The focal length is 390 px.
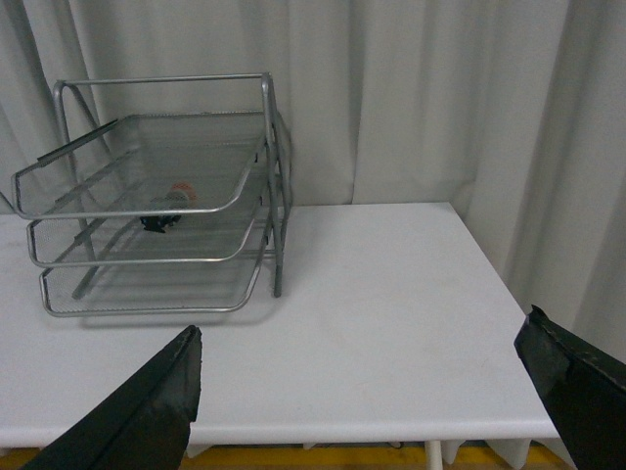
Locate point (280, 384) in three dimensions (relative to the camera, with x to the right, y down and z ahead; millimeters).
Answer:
(-35, 151, 406)

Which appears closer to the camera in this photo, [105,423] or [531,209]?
[105,423]

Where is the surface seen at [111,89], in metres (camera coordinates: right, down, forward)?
(-0.328, -0.242, 0.624)

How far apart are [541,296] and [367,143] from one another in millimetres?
456

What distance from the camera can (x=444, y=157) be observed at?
69.5 cm

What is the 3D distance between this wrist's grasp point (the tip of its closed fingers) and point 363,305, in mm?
418

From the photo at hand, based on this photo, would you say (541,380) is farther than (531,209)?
No

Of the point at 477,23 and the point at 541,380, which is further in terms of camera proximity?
the point at 477,23

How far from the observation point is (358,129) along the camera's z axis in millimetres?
680

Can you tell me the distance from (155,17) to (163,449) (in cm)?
65.3

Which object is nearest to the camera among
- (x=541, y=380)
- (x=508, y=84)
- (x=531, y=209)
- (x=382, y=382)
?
(x=541, y=380)

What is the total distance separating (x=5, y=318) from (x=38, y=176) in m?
0.196

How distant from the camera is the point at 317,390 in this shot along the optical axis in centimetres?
39.8

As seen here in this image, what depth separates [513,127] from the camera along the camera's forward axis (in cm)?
60.0

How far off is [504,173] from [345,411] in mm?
467

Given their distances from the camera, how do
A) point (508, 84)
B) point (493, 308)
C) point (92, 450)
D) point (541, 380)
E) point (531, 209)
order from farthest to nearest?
point (531, 209) → point (508, 84) → point (493, 308) → point (541, 380) → point (92, 450)

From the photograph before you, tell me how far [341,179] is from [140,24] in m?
0.404

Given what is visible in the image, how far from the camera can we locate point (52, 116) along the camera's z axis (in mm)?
653

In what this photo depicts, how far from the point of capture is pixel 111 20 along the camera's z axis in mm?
572

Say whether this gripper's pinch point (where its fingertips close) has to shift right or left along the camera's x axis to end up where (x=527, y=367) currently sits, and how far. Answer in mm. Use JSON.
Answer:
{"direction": "right", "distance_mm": 47}

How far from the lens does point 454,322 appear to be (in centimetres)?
47.6

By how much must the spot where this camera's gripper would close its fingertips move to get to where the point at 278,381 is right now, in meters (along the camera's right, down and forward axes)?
(-0.045, 0.127, 0.309)

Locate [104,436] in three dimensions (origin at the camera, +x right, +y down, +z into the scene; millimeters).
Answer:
(-35, 33, 65)

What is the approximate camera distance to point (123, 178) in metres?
0.689

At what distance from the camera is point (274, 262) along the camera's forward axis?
59.2 centimetres

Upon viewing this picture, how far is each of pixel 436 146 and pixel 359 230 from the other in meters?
0.203

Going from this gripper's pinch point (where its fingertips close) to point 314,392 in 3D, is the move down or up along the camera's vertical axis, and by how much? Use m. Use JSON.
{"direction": "down", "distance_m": 0.133}
